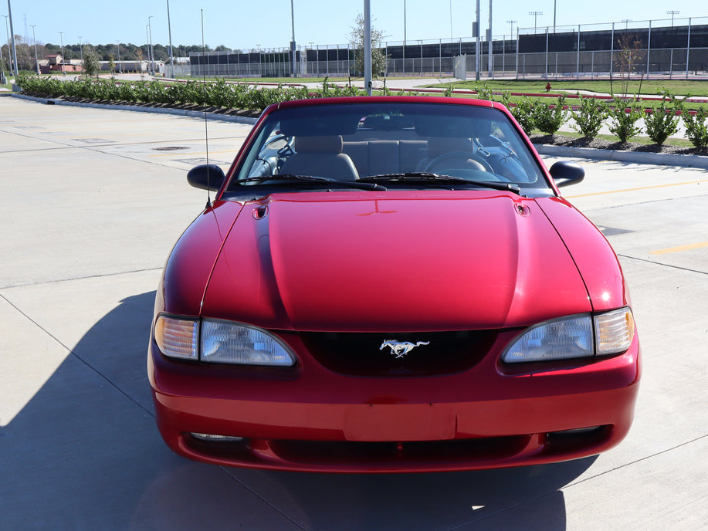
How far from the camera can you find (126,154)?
649 inches

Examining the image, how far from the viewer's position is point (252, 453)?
287cm

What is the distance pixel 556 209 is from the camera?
12.3 feet

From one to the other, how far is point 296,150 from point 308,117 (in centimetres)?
23

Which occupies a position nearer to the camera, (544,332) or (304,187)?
(544,332)

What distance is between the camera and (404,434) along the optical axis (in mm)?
2685

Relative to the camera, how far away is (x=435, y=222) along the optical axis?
3.42 metres

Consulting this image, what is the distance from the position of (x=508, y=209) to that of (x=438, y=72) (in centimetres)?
6800

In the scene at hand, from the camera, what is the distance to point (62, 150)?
58.2ft

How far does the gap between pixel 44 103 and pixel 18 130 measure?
19.2m

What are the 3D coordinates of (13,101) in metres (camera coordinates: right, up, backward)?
(-17.24, 8.33, -44.37)

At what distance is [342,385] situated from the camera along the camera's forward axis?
2695 mm

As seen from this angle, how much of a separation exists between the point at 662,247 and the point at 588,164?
729 cm

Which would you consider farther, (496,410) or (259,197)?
(259,197)

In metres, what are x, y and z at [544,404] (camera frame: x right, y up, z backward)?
(0.63, -0.46, -2.73)

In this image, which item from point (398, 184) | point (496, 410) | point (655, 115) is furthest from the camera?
point (655, 115)

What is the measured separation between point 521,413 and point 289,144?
2.31 m

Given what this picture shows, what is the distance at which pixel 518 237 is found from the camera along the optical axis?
3266mm

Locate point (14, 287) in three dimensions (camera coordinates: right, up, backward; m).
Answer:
(-2.56, -0.17, -6.57)

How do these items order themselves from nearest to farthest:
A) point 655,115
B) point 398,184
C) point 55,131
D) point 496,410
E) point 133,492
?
1. point 496,410
2. point 133,492
3. point 398,184
4. point 655,115
5. point 55,131

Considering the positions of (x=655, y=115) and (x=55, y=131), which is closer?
(x=655, y=115)

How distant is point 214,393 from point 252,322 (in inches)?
10.4

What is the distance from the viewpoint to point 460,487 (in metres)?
3.37
